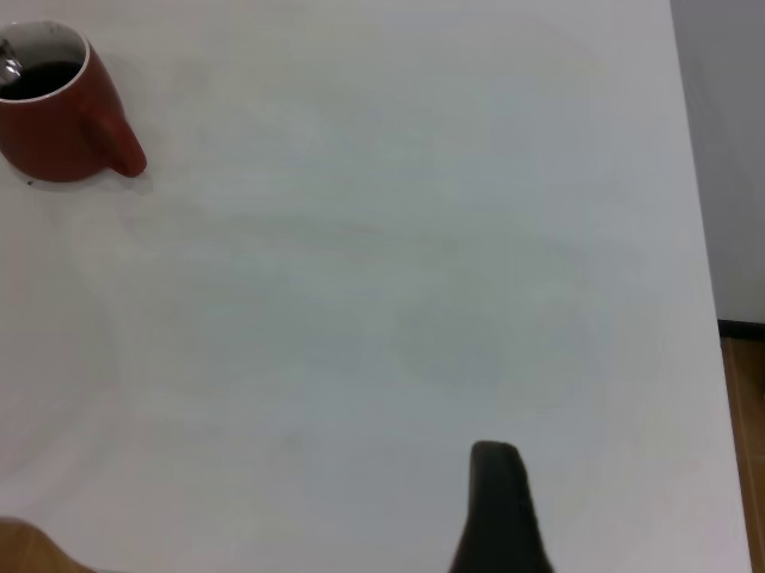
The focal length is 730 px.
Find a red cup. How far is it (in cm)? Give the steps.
Position in the image: (65, 134)
Opposite edges: (73, 30), (73, 180)
Apparent span = 180 - 30 = 150 px
Actual span: about 10.9 cm
Distance from the camera = focal length * actual span / apparent span = 730 * 10.9 / 150 = 53.0 cm
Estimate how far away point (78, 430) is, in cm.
47.9
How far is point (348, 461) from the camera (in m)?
0.481
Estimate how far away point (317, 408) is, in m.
0.496
